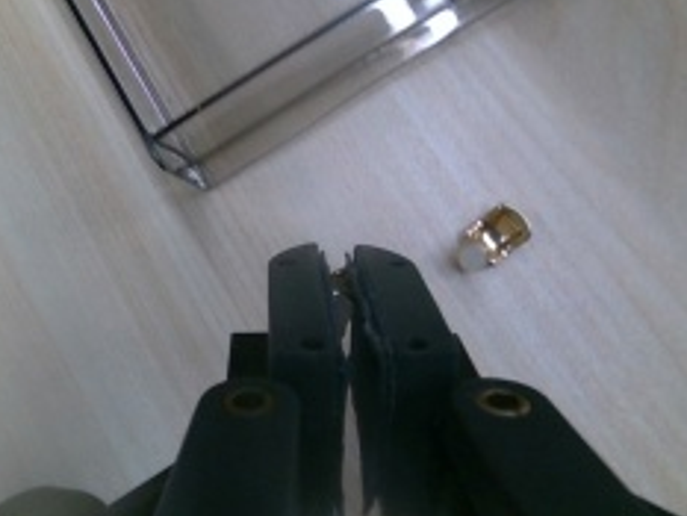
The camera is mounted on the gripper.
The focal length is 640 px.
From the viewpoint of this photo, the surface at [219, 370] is 13.8 cm away.
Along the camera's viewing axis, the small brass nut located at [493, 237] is 13.6 cm out.
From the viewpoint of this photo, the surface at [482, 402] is 7.2 cm away.
